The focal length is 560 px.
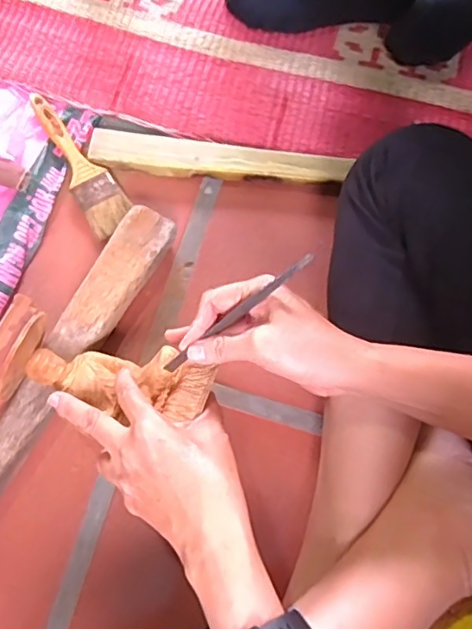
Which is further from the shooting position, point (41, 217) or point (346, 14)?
point (346, 14)

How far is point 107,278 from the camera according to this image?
19.85 inches

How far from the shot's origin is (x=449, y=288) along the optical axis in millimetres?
453

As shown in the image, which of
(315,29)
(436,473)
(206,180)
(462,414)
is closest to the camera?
(462,414)

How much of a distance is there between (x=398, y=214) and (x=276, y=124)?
23.7 centimetres

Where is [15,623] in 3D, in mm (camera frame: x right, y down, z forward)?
(-177, 246, 431)

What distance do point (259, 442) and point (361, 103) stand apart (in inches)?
15.37

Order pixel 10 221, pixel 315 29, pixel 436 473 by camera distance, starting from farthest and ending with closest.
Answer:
pixel 315 29 > pixel 10 221 > pixel 436 473

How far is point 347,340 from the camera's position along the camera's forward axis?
1.294 feet

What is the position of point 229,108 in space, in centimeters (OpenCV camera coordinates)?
(-1.0, -23.1, 62.0)

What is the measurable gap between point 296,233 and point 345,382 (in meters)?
0.231

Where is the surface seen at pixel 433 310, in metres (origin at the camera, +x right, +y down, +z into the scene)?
(0.149, -0.004, 0.450)

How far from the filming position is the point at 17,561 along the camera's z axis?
445 mm

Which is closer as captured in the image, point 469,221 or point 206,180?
point 469,221

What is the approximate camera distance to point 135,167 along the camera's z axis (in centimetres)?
57.5

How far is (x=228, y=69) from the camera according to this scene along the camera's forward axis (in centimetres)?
64.3

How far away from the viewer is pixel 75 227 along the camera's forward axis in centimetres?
55.0

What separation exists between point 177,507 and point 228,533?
3.7cm

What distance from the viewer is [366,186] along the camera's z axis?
0.457m

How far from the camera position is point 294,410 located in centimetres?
51.8

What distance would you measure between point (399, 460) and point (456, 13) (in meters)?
0.534

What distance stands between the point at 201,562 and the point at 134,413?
10.7 centimetres

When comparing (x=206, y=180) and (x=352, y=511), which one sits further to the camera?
(x=206, y=180)
